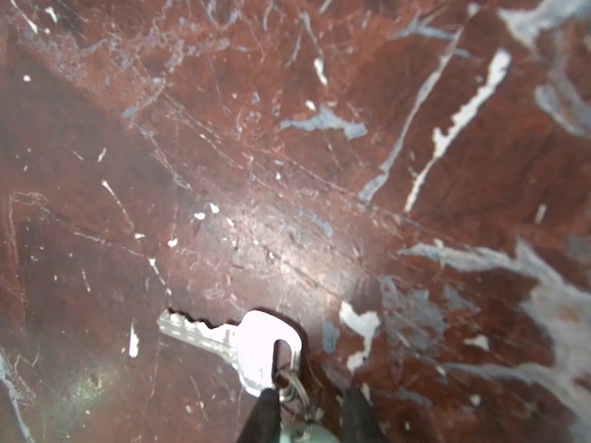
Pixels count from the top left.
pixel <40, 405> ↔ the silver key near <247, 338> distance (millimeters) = 130
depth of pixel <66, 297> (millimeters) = 144
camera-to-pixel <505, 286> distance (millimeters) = 75
